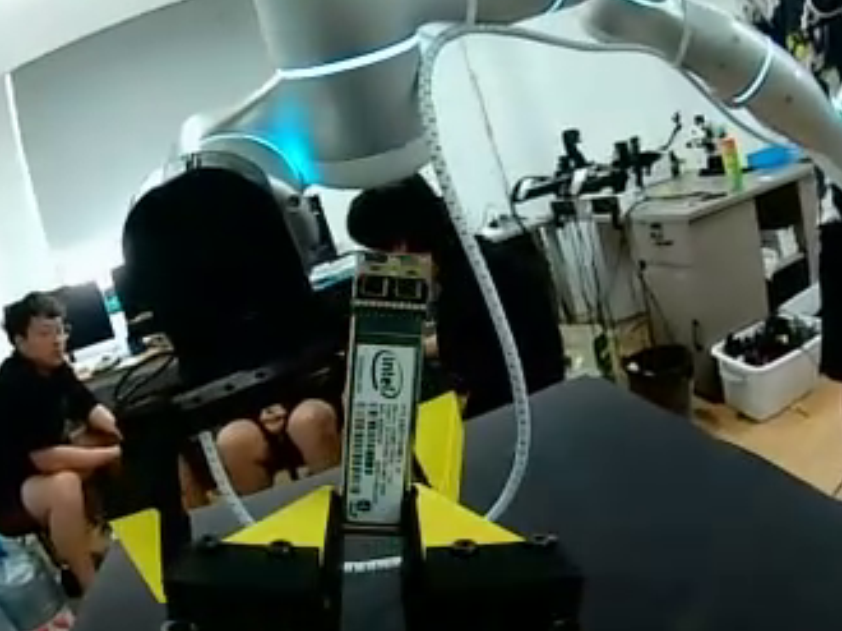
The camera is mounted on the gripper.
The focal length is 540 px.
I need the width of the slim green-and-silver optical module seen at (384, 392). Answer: 0.013 m
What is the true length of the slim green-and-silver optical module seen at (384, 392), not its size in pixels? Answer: 0.056 m
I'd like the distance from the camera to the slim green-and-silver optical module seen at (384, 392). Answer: 0.102 m
